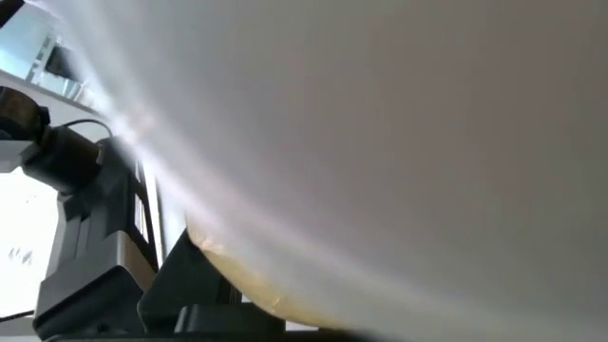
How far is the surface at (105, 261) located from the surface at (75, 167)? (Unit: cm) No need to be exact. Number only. 16
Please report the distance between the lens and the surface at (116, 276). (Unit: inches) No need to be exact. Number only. 14
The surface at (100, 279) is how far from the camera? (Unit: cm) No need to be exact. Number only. 35
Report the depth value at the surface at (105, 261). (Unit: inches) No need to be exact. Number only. 14
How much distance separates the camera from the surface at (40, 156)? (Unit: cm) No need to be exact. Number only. 41
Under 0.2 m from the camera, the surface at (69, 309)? No.
